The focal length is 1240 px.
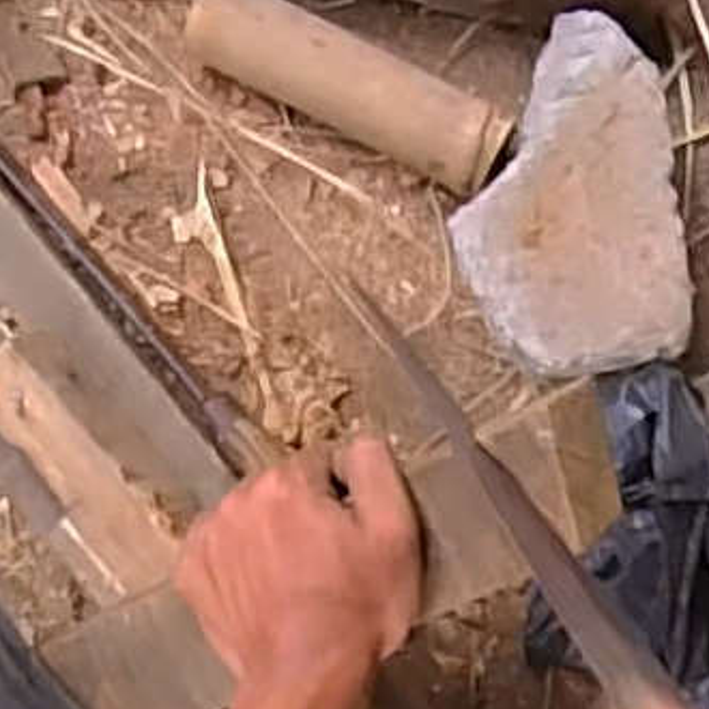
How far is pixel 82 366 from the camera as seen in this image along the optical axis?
0.637 meters

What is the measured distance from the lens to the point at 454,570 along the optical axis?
0.518 meters

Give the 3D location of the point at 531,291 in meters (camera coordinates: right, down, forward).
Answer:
(0.088, -0.032, 0.618)

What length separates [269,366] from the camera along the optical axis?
0.689 meters

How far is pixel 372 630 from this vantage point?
0.495 metres

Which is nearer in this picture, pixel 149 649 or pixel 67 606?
pixel 149 649

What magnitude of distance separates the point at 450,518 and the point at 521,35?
0.313 metres

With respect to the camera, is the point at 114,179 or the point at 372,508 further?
the point at 114,179

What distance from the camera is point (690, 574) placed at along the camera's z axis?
604 millimetres

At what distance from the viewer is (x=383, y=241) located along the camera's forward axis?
69.6 cm

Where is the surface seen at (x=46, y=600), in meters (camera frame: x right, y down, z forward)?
(-0.172, 0.137, 0.694)

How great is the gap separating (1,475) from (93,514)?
3.41 inches

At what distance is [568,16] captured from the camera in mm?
656

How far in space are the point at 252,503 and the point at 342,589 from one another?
5.2cm

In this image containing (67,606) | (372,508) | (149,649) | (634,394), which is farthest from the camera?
(67,606)

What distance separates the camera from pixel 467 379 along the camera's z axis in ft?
2.277

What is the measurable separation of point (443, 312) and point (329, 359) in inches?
2.72

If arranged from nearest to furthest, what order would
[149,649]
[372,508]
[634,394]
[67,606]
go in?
1. [372,508]
2. [149,649]
3. [634,394]
4. [67,606]

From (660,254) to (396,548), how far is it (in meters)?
0.221

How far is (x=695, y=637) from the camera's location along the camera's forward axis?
2.026 ft

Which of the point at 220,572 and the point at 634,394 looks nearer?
the point at 220,572

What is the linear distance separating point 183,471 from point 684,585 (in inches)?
9.97

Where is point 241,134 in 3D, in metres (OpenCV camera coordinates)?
(-0.064, -0.125, 0.697)
